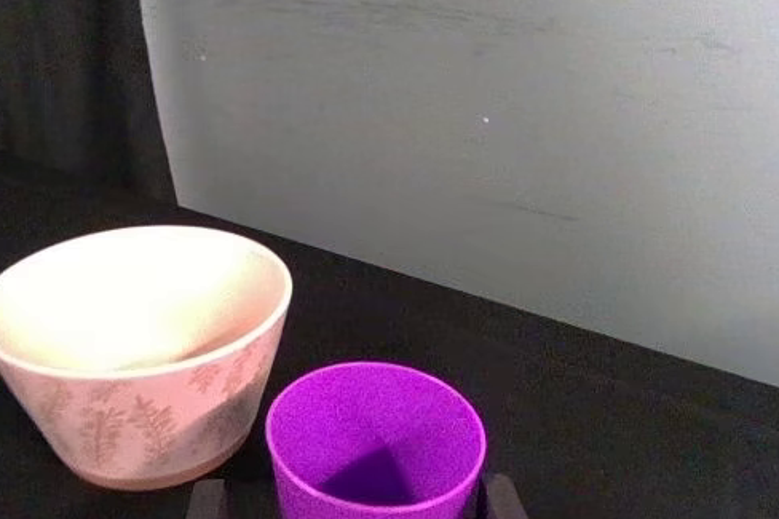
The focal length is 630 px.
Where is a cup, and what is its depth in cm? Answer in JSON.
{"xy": [379, 447], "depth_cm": 22.7}
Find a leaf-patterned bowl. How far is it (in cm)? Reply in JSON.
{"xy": [130, 337], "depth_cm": 33.4}
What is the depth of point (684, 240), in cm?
60.5
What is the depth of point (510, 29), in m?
0.623
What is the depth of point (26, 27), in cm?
78.5
